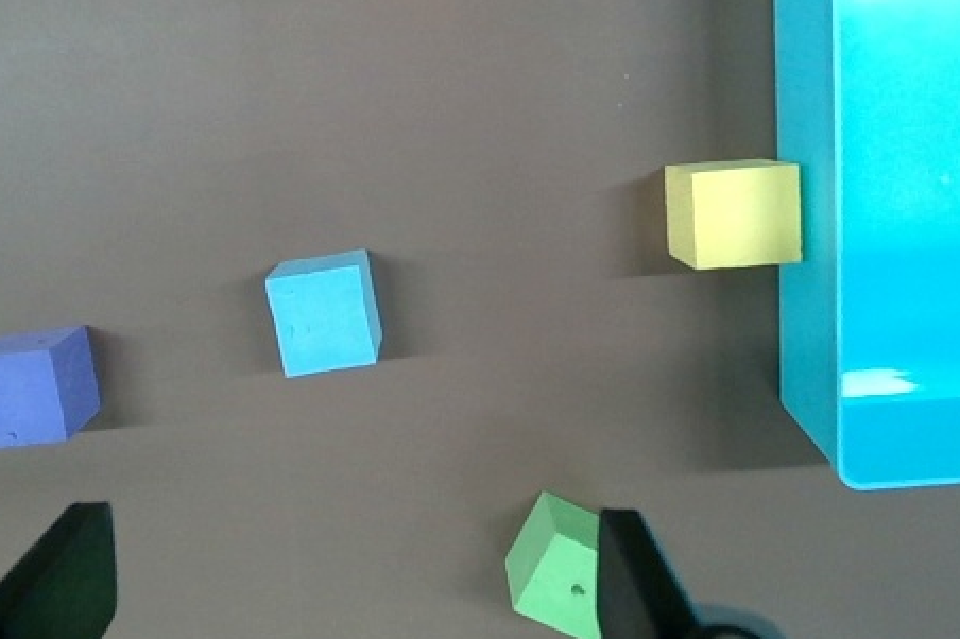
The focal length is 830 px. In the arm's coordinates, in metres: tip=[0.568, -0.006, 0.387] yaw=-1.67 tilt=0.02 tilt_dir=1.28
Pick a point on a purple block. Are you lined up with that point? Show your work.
Purple block: pixel (26, 385)
Spot straight below the gripper: (409, 252)
Error right in the image ≈ -0.238 m
Error up in the image ≈ -0.074 m
Image right, in the arm's axes = (cos(yaw), sin(yaw)) = (cos(-1.67), sin(-1.67)) = (-0.099, -0.995)
Image up, in the arm's axes = (-sin(yaw), cos(yaw)) = (0.995, -0.099)
Move = error right × image right + error up × image up = -0.238 × (-0.099, -0.995) + (-0.074) × (0.995, -0.099) = (-0.050, 0.244) m
Target = tip + move = (0.568, -0.006) + (-0.050, 0.244) = (0.518, 0.238) m
Length of the move = √((-0.050)² + 0.244²) = 0.249 m
Lined up (within 0.02 m)? 0.249 ≥ 0.02, so no
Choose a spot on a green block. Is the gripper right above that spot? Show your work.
Green block: pixel (551, 559)
Spot straight below the gripper: (409, 252)
Error right in the image ≈ 0.088 m
Error up in the image ≈ -0.190 m
Image right, in the arm's axes = (cos(yaw), sin(yaw)) = (cos(-1.67), sin(-1.67)) = (-0.099, -0.995)
Image up, in the arm's axes = (-sin(yaw), cos(yaw)) = (0.995, -0.099)
Move = error right × image right + error up × image up = 0.088 × (-0.099, -0.995) + (-0.190) × (0.995, -0.099) = (-0.198, -0.069) m
Target = tip + move = (0.568, -0.006) + (-0.198, -0.069) = (0.370, -0.075) m
Length of the move = √((-0.198)² + (-0.069)²) = 0.210 m
Lined up (within 0.02 m)? 0.210 ≥ 0.02, so no
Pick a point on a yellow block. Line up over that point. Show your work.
Yellow block: pixel (731, 209)
Spot straight below the gripper: (409, 252)
Error right in the image ≈ 0.192 m
Error up in the image ≈ 0.033 m
Image right, in the arm's axes = (cos(yaw), sin(yaw)) = (cos(-1.67), sin(-1.67)) = (-0.099, -0.995)
Image up, in the arm's axes = (-sin(yaw), cos(yaw)) = (0.995, -0.099)
Move = error right × image right + error up × image up = 0.192 × (-0.099, -0.995) + 0.033 × (0.995, -0.099) = (0.014, -0.194) m
Target = tip + move = (0.568, -0.006) + (0.014, -0.194) = (0.582, -0.200) m
Length of the move = √(0.014² + (-0.194)²) = 0.195 m
Lined up before moving (within 0.02 m)? 0.195 ≥ 0.02, so no
